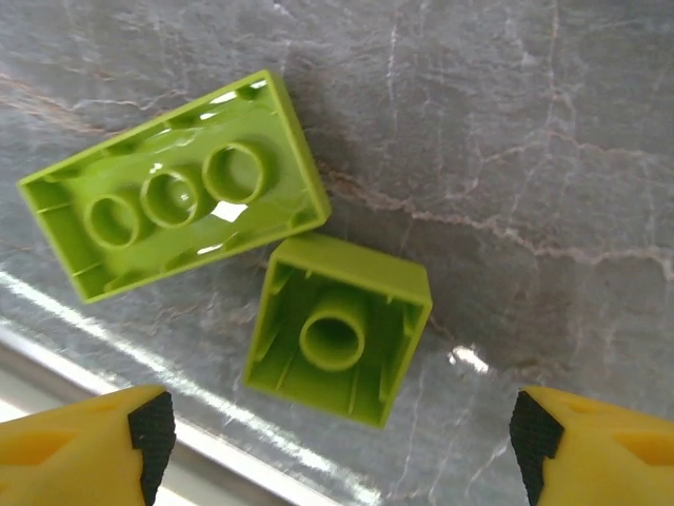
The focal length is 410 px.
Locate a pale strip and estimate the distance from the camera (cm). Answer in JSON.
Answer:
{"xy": [200, 467], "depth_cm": 13.0}

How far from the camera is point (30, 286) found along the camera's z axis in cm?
11.8

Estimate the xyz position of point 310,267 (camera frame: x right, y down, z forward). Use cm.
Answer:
(-0.6, 0.3, 7.8)

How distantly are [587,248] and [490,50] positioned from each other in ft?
0.16

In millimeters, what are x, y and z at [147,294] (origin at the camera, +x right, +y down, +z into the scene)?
(-53, 12, 112)

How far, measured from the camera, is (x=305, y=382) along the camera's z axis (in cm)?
9.0

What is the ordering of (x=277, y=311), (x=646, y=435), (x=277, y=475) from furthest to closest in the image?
1. (x=277, y=475)
2. (x=277, y=311)
3. (x=646, y=435)

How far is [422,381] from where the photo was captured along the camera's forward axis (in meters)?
0.11

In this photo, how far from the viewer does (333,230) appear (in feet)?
0.32

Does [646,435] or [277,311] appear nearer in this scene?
[646,435]

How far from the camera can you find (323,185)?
9.6cm

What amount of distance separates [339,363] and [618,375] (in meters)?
0.07

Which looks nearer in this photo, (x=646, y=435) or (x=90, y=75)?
(x=646, y=435)

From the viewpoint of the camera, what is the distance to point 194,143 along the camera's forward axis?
3.54 inches

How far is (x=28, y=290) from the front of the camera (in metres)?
0.12

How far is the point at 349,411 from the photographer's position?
0.282 ft

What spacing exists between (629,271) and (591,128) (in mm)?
34

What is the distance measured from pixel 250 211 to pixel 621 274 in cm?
8.6
